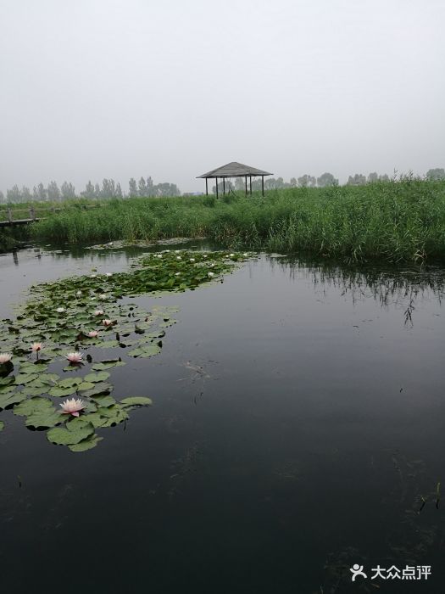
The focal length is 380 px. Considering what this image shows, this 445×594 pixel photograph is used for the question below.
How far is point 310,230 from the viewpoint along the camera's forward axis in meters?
10.1

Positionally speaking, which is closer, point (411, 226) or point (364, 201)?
point (411, 226)

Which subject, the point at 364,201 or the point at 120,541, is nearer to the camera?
the point at 120,541

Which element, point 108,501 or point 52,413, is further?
point 52,413

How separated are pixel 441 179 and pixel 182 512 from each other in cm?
1354

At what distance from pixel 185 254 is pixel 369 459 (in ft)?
28.6

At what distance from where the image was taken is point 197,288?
6.97 metres

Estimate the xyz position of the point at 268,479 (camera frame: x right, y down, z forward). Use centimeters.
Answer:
(27, 107, 224)

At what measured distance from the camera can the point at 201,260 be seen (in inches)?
378

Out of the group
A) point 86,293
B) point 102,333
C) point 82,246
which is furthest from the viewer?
point 82,246

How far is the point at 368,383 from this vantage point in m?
3.33

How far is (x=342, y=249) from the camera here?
9.22m

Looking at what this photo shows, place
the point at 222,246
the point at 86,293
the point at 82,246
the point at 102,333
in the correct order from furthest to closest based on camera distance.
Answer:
the point at 82,246
the point at 222,246
the point at 86,293
the point at 102,333

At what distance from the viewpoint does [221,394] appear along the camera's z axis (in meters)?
3.26

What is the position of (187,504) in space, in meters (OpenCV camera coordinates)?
(-0.19, 1.13, 2.09)

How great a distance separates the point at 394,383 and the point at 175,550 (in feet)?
7.59

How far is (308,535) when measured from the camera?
1.88m

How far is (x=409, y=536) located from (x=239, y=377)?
1.91 meters

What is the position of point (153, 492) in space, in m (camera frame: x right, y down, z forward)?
(-0.39, 1.12, 2.19)

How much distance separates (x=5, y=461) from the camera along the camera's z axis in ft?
8.18

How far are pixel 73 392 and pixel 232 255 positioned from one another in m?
7.26

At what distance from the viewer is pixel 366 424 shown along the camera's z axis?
2.73 m

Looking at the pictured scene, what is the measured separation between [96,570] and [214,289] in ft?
17.7
